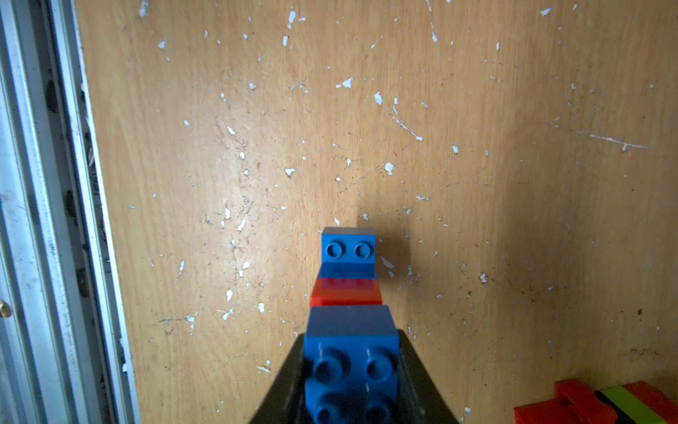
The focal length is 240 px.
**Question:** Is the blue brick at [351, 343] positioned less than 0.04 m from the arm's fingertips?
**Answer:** yes

